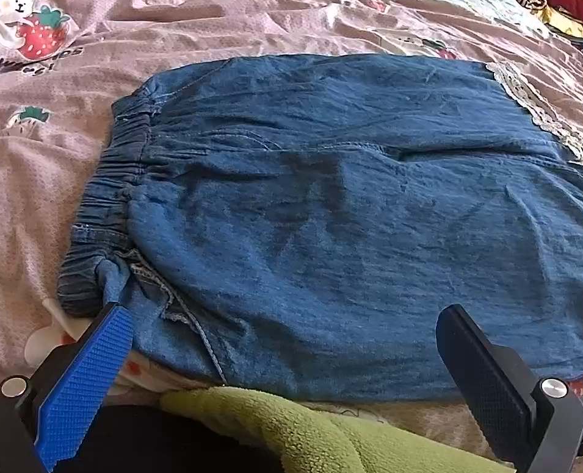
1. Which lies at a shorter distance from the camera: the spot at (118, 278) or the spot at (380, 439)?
The spot at (380, 439) is nearer the lens.
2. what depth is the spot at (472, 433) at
The spot at (472, 433) sits about 7.4 inches away.
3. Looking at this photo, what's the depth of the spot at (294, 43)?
About 15.9 inches from the camera.
